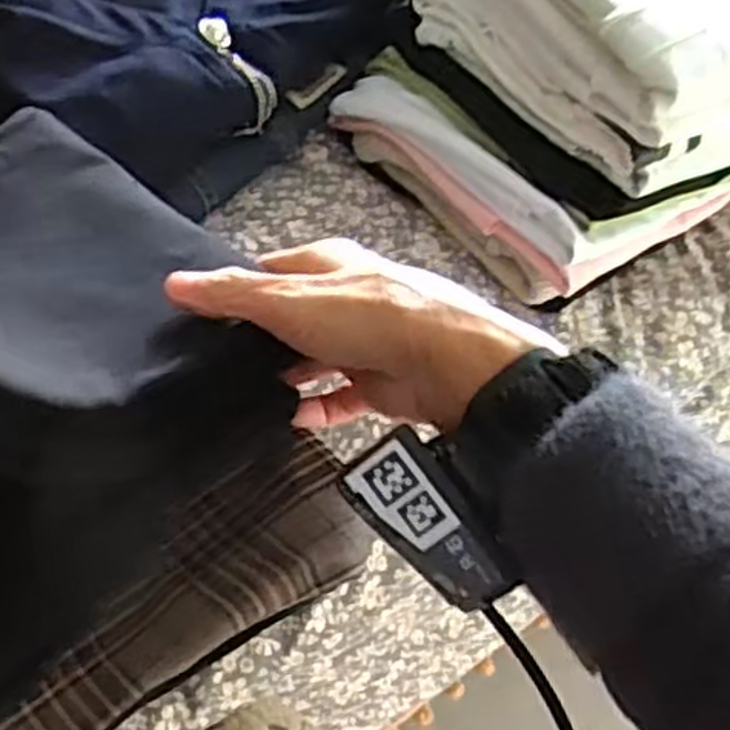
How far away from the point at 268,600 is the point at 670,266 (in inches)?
16.87

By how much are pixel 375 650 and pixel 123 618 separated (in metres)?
0.273

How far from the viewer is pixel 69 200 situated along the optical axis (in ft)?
1.507

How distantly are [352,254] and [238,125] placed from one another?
0.782 feet

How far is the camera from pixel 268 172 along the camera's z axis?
64.9cm

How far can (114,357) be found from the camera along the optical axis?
374 millimetres

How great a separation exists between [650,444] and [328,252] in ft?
0.519

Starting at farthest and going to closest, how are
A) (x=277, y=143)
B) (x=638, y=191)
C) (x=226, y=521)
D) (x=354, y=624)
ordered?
(x=277, y=143), (x=638, y=191), (x=354, y=624), (x=226, y=521)

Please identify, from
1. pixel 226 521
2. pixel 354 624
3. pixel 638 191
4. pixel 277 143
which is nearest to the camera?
pixel 226 521

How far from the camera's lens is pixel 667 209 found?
0.638 meters

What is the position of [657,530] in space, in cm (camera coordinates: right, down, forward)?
(8.6, 5.1, 30.2)

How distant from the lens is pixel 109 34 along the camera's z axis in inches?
22.81

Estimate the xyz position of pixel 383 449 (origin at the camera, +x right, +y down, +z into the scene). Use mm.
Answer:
(5, 31, 344)

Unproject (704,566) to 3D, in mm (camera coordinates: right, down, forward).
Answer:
(97, 60, 293)

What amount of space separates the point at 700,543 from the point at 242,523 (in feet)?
0.650

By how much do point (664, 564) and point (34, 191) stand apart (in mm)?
331

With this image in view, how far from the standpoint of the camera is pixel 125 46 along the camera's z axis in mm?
580

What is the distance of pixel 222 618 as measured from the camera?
383 millimetres

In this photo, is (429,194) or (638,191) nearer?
(638,191)

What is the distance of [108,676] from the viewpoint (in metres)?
0.365

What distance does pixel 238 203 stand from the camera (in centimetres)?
61.7

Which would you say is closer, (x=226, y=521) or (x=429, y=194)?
(x=226, y=521)

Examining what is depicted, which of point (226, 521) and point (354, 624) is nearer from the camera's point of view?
point (226, 521)
